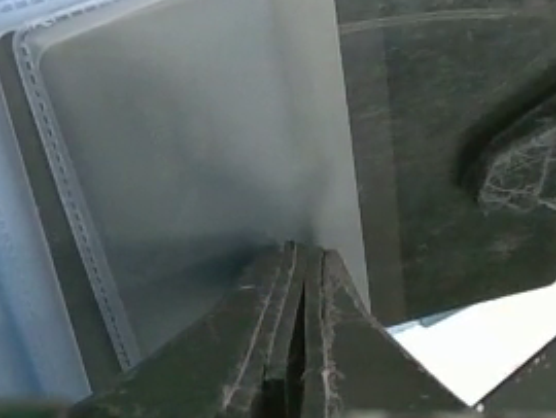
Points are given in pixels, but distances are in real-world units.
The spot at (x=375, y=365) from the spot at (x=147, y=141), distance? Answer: 2.2 in
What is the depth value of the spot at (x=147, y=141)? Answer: 4.9 in
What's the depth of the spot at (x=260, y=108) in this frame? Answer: 5.3 in
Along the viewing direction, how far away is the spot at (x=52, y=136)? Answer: 4.6 in
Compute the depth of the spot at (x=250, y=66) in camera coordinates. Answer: 5.1 in
